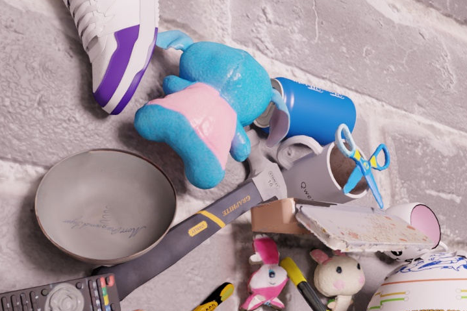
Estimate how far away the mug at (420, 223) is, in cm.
92.3
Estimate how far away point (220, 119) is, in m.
0.685
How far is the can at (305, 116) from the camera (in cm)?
85.8
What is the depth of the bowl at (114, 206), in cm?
64.2
